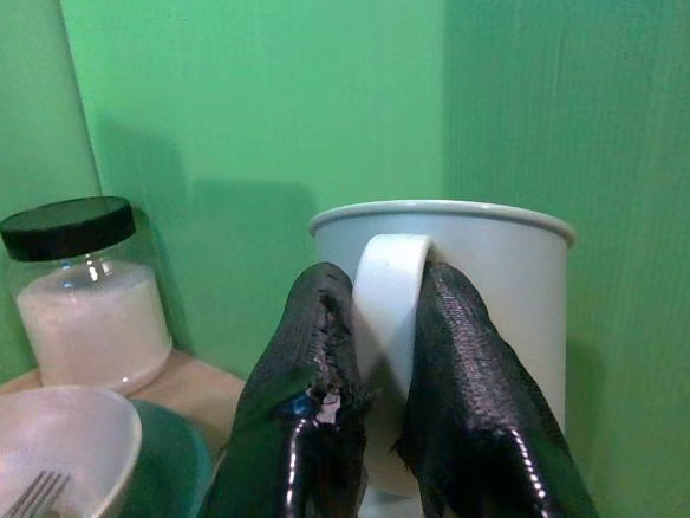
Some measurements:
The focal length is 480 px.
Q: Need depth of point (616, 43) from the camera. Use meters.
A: Roughly 0.172 meters from the viewpoint.
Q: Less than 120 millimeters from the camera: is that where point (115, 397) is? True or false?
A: False
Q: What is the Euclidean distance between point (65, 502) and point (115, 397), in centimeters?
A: Looks like 6.0 centimeters.
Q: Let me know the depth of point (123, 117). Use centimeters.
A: It's 40.3 centimeters away.
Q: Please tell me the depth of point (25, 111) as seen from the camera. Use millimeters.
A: Looks like 424 millimeters.
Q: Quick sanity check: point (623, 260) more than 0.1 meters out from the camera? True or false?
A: True
